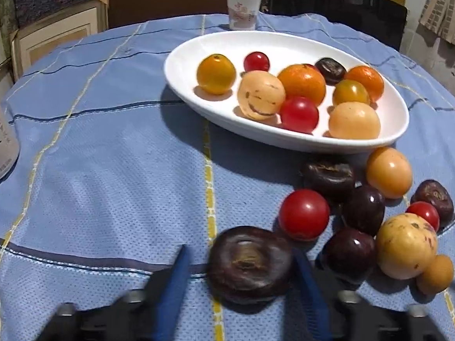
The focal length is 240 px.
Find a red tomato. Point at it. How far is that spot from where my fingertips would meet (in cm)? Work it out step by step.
Where the fingertips would meet: at (240, 254), depth ≈ 13.1 cm
Red tomato: at (304, 214), depth ≈ 12.3 cm
Forward = object depth - fingertip depth = 12.3 - 13.1 = -0.8 cm
Right of the fingertips ≈ 3.4 cm
Down from the fingertips ≈ -2.3 cm
Straight-line distance = sqrt(forward^2 + right^2 + down^2) = sqrt((-0.8)^2 + 3.4^2 + (-2.3)^2) = 4.2 cm
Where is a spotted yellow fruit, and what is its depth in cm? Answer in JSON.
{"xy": [406, 252], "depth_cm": 9.9}
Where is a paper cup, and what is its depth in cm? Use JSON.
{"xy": [243, 11], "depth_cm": 36.8}
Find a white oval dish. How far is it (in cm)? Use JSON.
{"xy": [283, 44], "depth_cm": 29.1}
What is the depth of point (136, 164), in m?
0.164
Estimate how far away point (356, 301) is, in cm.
7.3
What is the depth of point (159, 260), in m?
0.123
